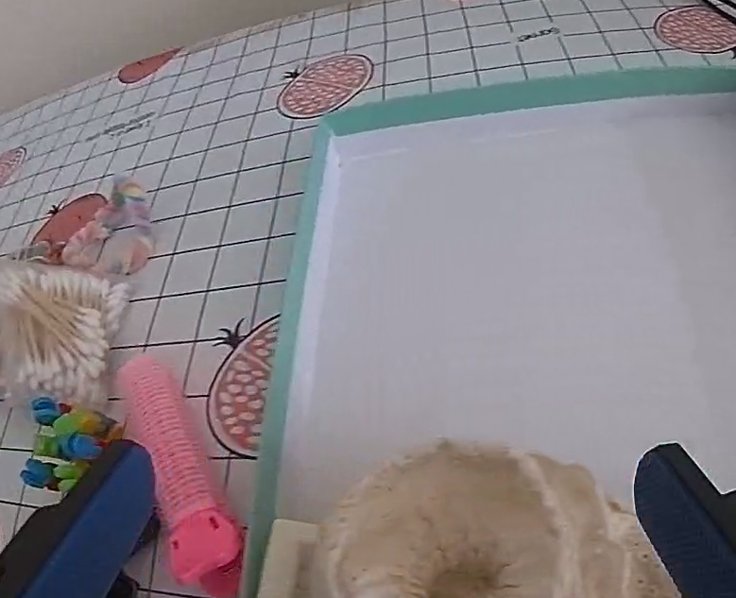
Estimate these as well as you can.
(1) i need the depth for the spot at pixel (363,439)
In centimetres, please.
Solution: approximately 21.5 centimetres
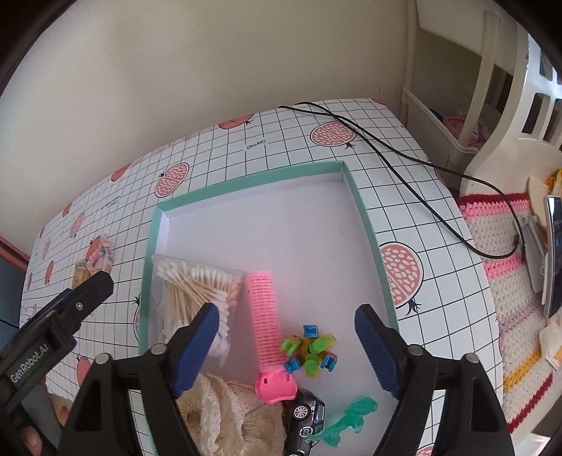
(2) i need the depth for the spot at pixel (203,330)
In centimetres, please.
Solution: approximately 8.6 centimetres
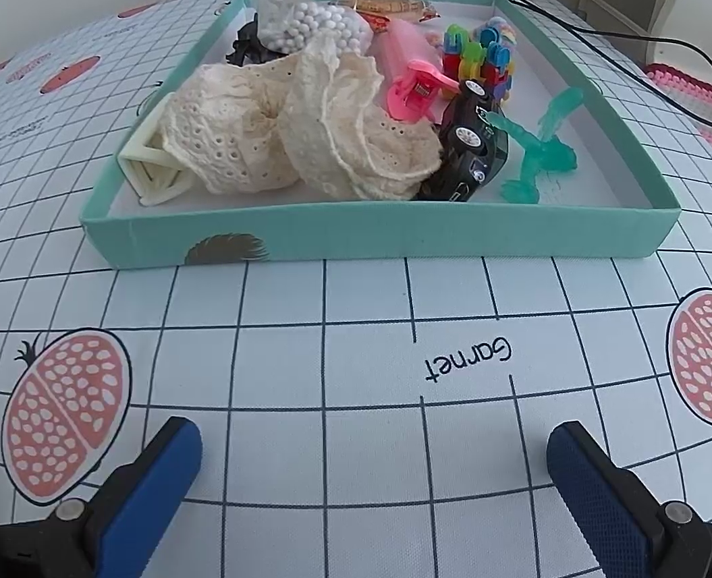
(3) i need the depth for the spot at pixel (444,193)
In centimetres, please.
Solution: approximately 14.3 centimetres
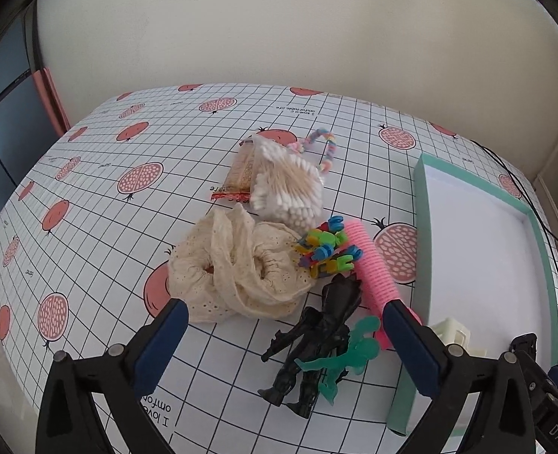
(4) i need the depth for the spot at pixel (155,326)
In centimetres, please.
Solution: approximately 7.6 centimetres
